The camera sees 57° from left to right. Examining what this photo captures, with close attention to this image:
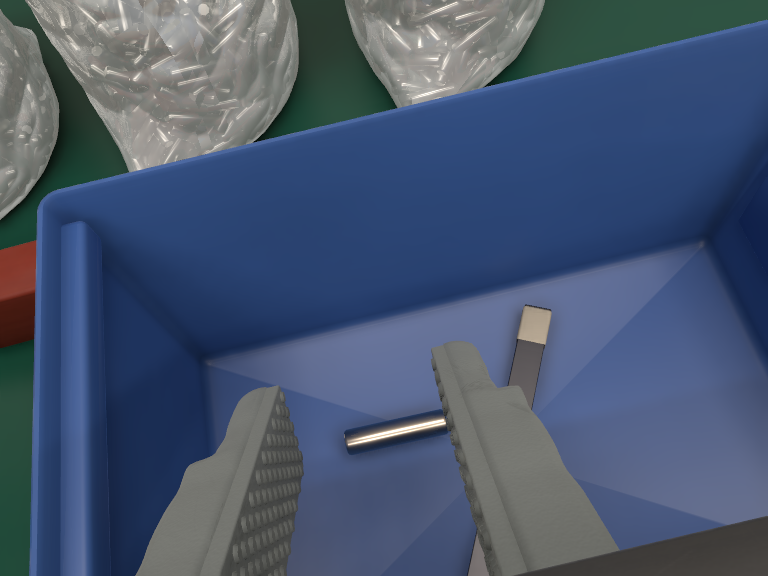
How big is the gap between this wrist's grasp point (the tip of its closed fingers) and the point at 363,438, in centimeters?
9.1

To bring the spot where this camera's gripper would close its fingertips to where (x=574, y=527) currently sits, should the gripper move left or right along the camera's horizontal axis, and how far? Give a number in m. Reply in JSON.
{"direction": "right", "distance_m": 0.030}

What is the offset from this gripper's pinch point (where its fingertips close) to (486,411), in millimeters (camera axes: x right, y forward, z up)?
(24, -49, 8)

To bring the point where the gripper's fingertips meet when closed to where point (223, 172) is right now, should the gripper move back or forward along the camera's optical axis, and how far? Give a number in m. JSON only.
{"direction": "forward", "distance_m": 0.020}

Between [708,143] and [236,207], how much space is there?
0.161 m

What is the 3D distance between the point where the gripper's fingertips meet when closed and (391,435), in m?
0.091

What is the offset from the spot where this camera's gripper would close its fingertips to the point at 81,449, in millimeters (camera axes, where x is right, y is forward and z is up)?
(-69, -11, -8)

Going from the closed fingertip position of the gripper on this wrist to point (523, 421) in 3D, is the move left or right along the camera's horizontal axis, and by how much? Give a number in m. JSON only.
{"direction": "right", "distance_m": 0.030}

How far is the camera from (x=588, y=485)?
263mm

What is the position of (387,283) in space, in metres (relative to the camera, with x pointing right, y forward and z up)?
(0.001, 0.280, 0.002)

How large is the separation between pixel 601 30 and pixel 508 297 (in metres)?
0.165

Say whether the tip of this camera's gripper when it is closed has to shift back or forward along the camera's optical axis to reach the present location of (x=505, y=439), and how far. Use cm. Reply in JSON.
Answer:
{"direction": "back", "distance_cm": 6.2}

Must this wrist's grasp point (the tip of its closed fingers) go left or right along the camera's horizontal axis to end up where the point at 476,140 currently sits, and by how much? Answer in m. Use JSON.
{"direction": "right", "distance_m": 0.033}

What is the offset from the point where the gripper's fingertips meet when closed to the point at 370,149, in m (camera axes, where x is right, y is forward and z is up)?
(0.001, 0.025, 0.072)

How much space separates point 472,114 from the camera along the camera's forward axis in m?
0.204

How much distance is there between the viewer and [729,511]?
0.254 metres

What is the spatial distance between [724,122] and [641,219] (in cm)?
5.4

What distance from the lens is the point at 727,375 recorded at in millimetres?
276

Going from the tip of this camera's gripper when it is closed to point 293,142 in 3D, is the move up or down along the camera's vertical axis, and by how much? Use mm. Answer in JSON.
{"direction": "up", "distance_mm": 72}

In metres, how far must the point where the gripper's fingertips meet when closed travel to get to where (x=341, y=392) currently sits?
0.108
